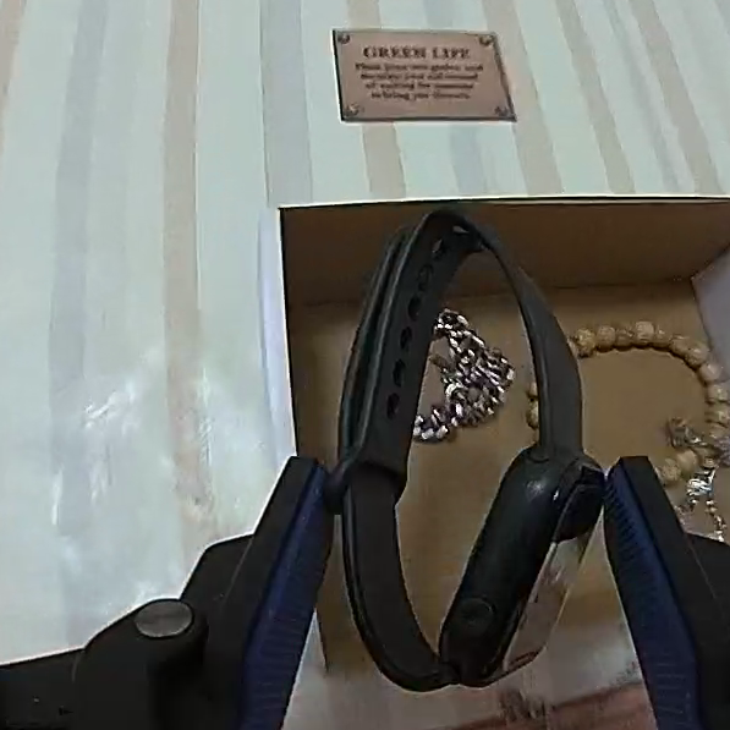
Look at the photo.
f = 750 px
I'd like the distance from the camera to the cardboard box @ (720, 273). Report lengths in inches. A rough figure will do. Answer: The cardboard box @ (720, 273) sits about 11 inches away.
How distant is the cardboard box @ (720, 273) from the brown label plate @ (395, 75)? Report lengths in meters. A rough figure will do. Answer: approx 0.16 meters
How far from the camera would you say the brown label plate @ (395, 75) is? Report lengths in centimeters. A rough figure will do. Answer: 31 centimeters, roughly.
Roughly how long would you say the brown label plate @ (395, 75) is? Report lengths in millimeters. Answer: Approximately 75 millimeters.
